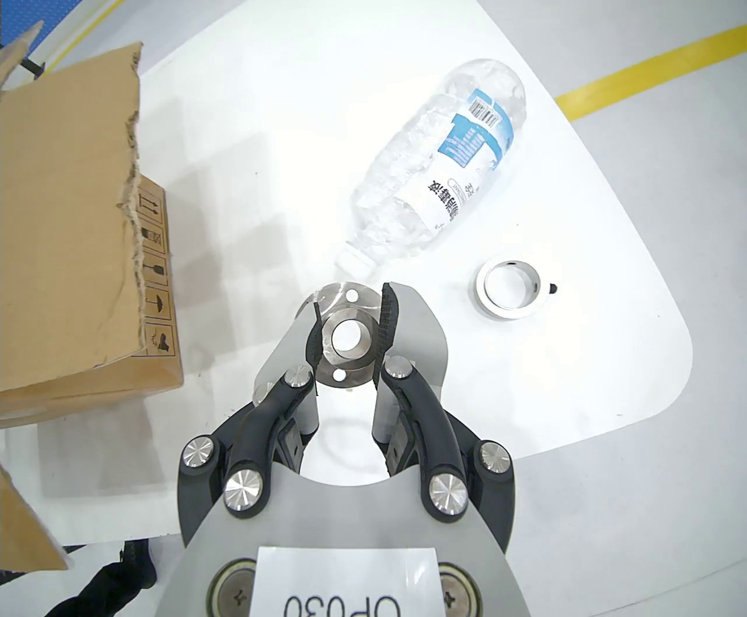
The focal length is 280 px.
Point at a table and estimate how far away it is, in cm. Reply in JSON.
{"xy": [585, 350], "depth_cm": 19.2}
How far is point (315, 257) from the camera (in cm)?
25.9
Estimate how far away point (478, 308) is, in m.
0.216
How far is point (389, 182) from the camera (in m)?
0.209
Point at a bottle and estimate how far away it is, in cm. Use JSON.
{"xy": [443, 171], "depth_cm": 18.4}
